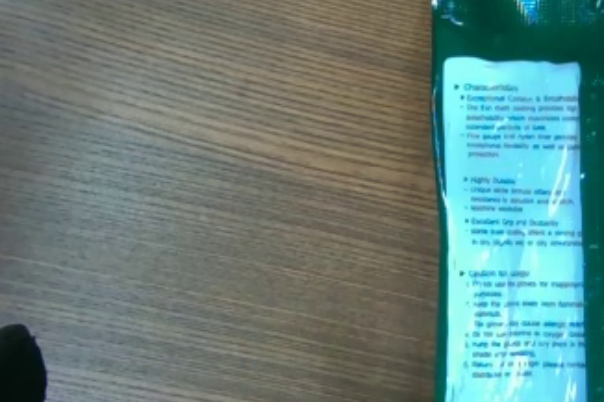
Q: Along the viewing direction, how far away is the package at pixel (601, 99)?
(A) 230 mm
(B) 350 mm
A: (A)
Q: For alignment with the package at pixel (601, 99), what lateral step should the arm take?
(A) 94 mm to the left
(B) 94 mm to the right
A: (B)
